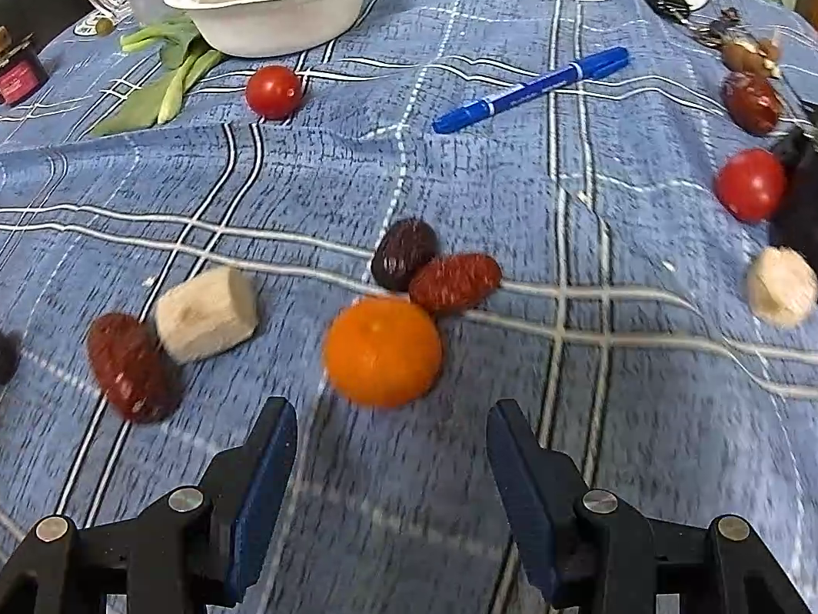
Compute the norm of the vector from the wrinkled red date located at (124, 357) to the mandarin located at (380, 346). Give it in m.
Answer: Best guess: 0.09 m.
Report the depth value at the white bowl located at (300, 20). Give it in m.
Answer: I'd say 0.25 m.
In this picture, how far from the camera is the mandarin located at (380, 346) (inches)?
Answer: About 5 in.
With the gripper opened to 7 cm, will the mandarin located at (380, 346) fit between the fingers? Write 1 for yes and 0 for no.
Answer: 1
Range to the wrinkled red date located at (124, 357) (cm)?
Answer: 14 cm.
